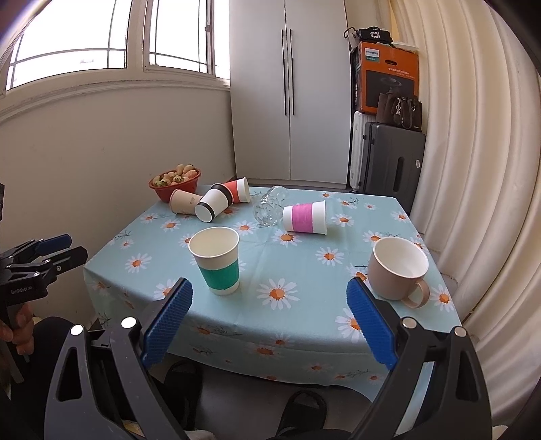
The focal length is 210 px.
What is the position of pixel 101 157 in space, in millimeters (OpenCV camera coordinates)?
(-660, -268, 592)

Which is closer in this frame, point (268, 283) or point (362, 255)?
point (268, 283)

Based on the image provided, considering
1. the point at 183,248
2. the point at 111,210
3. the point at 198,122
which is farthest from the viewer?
the point at 198,122

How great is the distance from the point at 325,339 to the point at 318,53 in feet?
5.928

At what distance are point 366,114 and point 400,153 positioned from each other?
0.401m

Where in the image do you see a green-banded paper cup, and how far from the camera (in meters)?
(216, 260), 0.270 meters

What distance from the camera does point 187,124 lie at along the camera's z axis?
1.127 metres

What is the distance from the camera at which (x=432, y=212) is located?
0.948m

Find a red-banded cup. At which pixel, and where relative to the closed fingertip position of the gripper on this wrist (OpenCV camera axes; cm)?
[238,190], offset (-8.2, -13.2, 43.5)

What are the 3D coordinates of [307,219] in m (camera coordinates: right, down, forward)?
(0.082, -0.011, 0.423)

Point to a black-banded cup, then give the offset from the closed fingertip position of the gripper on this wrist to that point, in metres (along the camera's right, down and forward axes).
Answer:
(212,204), offset (-0.137, -0.086, 0.373)

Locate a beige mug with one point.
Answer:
[397,268]

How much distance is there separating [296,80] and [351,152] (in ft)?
2.479

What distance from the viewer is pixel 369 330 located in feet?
0.263

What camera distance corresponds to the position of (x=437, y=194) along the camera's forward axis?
893 millimetres

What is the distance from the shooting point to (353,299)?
102mm

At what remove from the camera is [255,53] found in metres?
1.287

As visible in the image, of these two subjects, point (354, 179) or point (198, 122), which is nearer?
point (198, 122)

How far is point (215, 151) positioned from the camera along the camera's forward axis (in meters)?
1.536

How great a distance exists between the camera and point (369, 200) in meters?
0.593

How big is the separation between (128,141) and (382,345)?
40.48 inches

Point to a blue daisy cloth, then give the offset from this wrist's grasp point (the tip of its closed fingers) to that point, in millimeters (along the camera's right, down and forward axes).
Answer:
(304, 270), offset (64, 45, 231)

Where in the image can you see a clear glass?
(269, 205)
